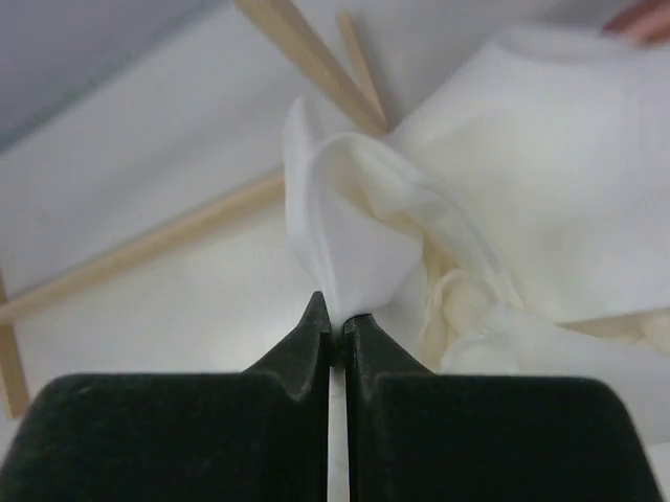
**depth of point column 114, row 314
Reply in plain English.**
The distance between the lens and point column 114, row 314 is 51.6 cm.

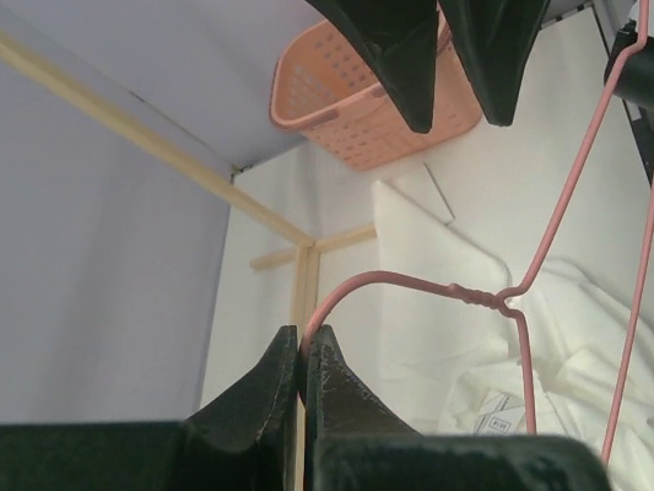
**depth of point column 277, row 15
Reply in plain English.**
The distance between the lens and point column 277, row 15 is 75.3 cm.

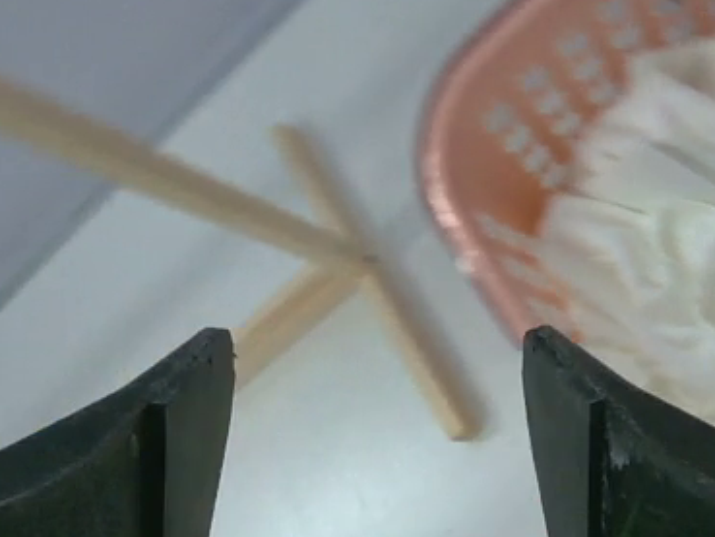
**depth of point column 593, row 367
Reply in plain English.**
The distance between the lens and point column 593, row 367 is 11.8 cm.

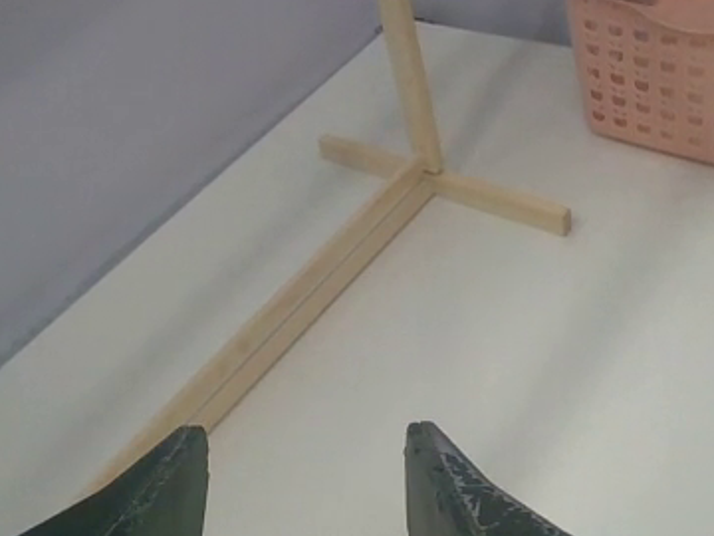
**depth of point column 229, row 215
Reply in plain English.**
The distance between the lens and point column 229, row 215 is 75.9 cm.

